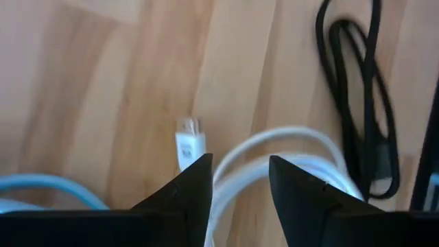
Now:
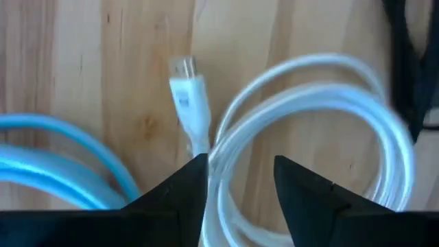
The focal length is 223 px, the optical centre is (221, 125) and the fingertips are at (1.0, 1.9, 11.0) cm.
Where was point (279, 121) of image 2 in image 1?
[258, 183]
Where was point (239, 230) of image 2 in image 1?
out of view
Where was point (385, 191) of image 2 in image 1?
out of view
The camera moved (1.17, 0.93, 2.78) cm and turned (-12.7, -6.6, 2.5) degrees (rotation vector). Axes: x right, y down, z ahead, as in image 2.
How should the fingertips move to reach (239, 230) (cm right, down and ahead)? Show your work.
Same point in image 1: out of view, so can't triangulate
Depth by eye ≈ 14.5 cm
Right of the camera = (x - centre x) × depth / focal length = (239 - 221) × 14.5 / 223 = 1.2 cm
Down from the camera = (y - centre y) × depth / focal length = (230 - 125) × 14.5 / 223 = 6.8 cm
Offset = (right, down, depth) - fingertips = (1.2, 6.8, 14.5) - (1.0, 1.9, 11.0) = (0.2, 4.9, 3.5) cm
Is that point where the fingertips would close? no
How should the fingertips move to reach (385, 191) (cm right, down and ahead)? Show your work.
Same point in image 1: out of view, so can't triangulate
Depth by eye ≈ 14.3 cm
Right of the camera ≈ 10.7 cm
Down from the camera ≈ 4.2 cm
Offset = (right, down, depth) - fingertips = (10.7, 4.2, 14.3) - (1.0, 1.9, 11.0) = (9.7, 2.3, 3.3) cm
Is that point where the fingertips would close? no
